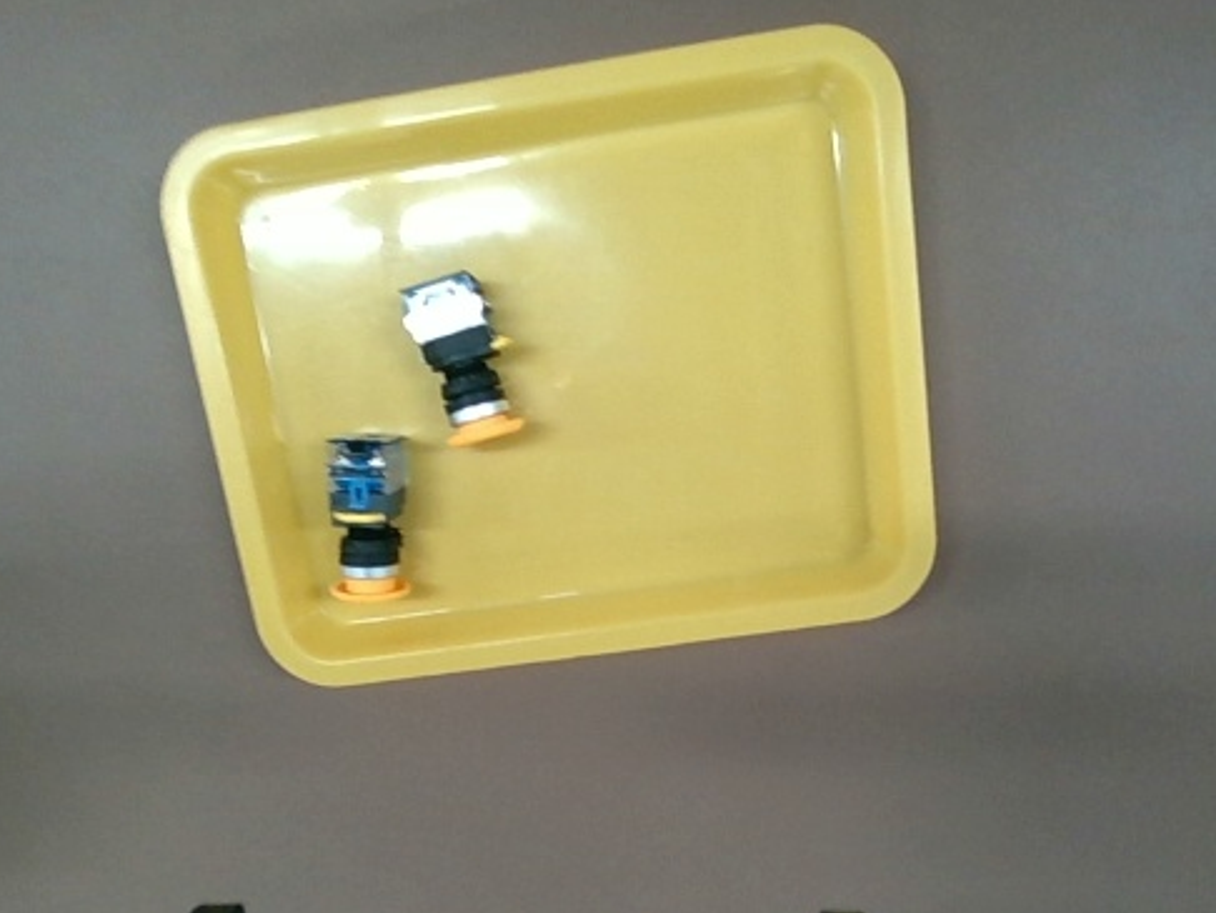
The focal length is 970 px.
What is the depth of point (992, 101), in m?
0.437
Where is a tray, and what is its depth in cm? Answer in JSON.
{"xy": [726, 351], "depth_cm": 46.9}
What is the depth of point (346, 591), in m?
0.478
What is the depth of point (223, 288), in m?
0.456
